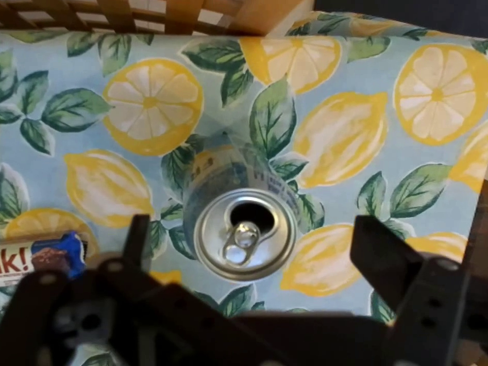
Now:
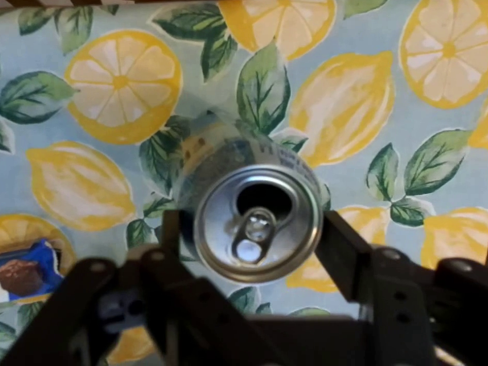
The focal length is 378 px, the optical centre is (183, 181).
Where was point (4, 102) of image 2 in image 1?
[49, 112]
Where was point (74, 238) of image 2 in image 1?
[98, 233]
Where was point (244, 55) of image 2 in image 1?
[258, 87]
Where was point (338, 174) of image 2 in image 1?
[333, 195]
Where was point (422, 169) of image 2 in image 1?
[406, 196]
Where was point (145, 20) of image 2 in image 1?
[176, 52]
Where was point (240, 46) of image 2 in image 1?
[256, 79]
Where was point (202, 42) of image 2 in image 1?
[223, 73]
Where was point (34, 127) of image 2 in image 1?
[73, 135]
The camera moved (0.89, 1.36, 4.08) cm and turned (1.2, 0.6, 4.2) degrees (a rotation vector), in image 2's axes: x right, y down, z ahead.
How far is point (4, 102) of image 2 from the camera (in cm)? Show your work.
Same point in image 1: (49, 112)
Lens distortion: small
Corrected for the turn = (49, 112) rotated by (-1.2, -0.6, -4.2) degrees = (41, 130)
Shift in x = 41 − 4 = 37 px
Pixels from centre = 41 − 183 = -142 px
Depth = (focal length × move right − pixels from centre × move ahead) / shift = (378 × 0.89 − (-142) × 4.08) / 37 = (336.42 − (-579.36)) / 37 = 915.78 / 37 = 24.8 cm
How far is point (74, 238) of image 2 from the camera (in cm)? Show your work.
Same point in image 1: (98, 233)
Lens distortion: small
Corrected for the turn = (98, 233) rotated by (-1.2, -0.6, -4.2) degrees = (98, 247)
Shift in x = 98 − 74 = 24 px
Pixels from centre = 98 − 183 = -85 px
Depth = (focal length × move right − pixels from centre × move ahead) / shift = (378 × 0.89 − (-85) × 4.08) / 24 = (336.42 − (-346.8)) / 24 = 683.22 / 24 = 28.5 cm
